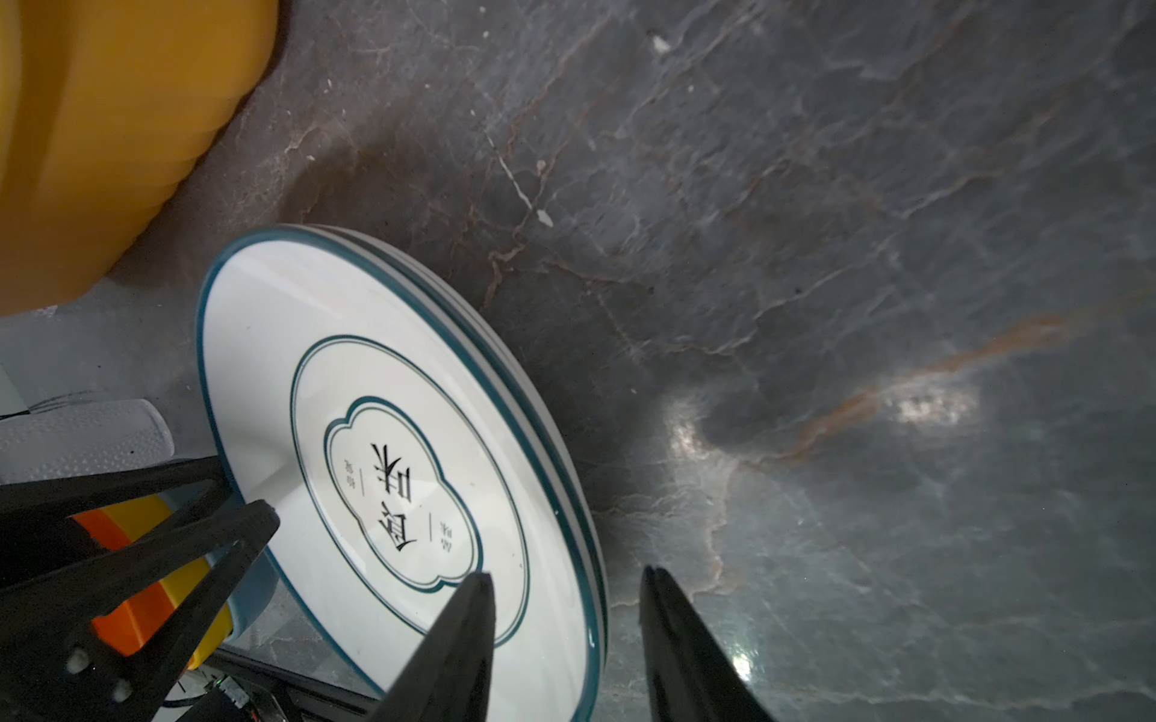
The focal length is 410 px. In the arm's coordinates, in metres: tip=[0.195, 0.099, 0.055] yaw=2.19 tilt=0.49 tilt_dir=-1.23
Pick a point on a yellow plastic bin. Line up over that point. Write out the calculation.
Yellow plastic bin: at (126, 79)
Spot straight below the gripper: (579, 556)
Offset right in the image ≈ -0.133 m
Offset up in the image ≈ 0.110 m
Image right, in the arm's axes = (cos(yaw), sin(yaw)) = (cos(2.19), sin(2.19)) = (-0.580, 0.814)
Image up, in the arm's axes = (-sin(yaw), cos(yaw)) = (-0.814, -0.580)
Move = offset right × image right + offset up × image up = -0.133 × (-0.580, 0.814) + 0.110 × (-0.814, -0.580) = (-0.012, -0.172) m
Target = tip + move = (0.195, 0.099) + (-0.012, -0.172) = (0.183, -0.073) m
Distance to move = √((-0.012)² + (-0.172)²) = 0.172 m
Already lined up (within 0.02 m)? 0.172 ≥ 0.02, so no
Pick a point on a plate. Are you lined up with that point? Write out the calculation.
Plate: at (367, 427)
Spot straight below the gripper: (579, 556)
Offset right in the image ≈ -0.099 m
Offset up in the image ≈ 0.003 m
Image right, in the arm's axes = (cos(yaw), sin(yaw)) = (cos(2.19), sin(2.19)) = (-0.580, 0.814)
Image up, in the arm's axes = (-sin(yaw), cos(yaw)) = (-0.814, -0.580)
Move = offset right × image right + offset up × image up = -0.099 × (-0.580, 0.814) + 0.003 × (-0.814, -0.580) = (0.055, -0.082) m
Target = tip + move = (0.195, 0.099) + (0.055, -0.082) = (0.250, 0.017) m
Distance to move = √(0.055² + (-0.082)²) = 0.099 m
Lined up (within 0.02 m)? 0.099 ≥ 0.02, so no
